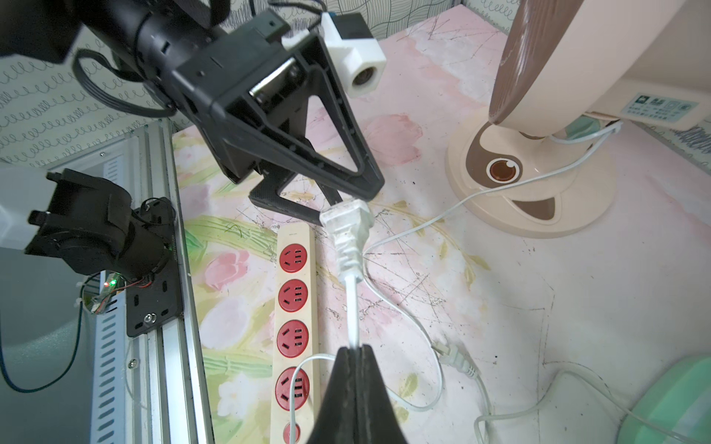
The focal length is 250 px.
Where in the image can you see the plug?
(345,227)

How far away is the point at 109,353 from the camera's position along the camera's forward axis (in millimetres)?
327

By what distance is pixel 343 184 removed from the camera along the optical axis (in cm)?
13.1

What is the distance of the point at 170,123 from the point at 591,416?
0.79 m

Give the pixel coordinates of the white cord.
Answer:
(351,303)

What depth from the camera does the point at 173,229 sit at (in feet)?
1.31

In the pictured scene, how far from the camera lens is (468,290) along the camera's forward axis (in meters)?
0.31

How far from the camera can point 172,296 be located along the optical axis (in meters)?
0.34

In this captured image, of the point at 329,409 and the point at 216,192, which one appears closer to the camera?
the point at 329,409

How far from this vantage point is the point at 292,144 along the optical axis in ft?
0.40

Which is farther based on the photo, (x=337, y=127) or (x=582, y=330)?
(x=582, y=330)

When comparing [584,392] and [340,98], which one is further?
[584,392]

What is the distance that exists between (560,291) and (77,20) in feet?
1.59

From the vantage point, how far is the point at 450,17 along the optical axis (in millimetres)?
562

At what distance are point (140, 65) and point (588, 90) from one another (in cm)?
28.5

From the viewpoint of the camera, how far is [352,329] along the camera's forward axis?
95 millimetres

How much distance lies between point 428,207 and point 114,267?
0.42 m

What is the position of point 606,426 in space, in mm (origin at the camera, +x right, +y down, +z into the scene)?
(249, 192, 243)

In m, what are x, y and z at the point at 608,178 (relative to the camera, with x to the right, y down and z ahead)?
(0.345, -0.048, 0.333)
